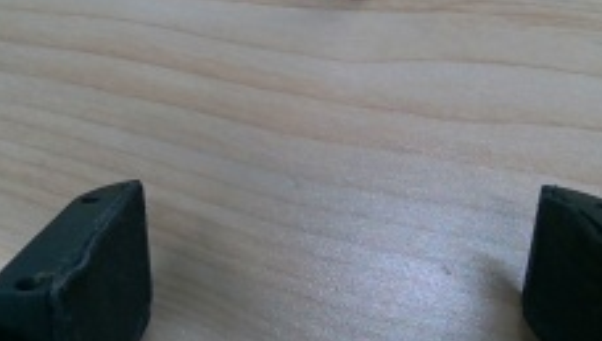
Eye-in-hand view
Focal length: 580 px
> Which of these is closer to the viewer: point column 172, row 3 or point column 326, row 249?
point column 326, row 249
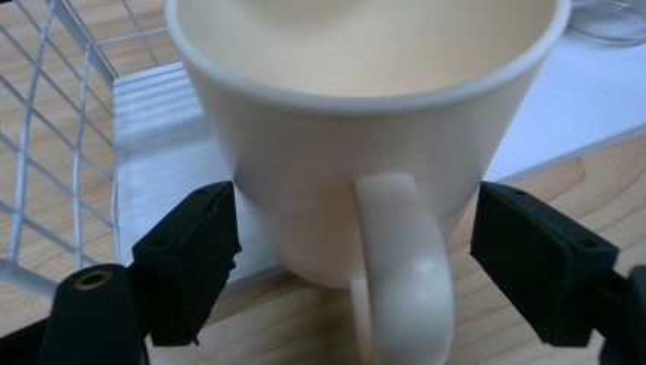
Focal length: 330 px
> Which of these is closer to the viewer: point column 232, row 303 or point column 25, row 72?
point column 232, row 303
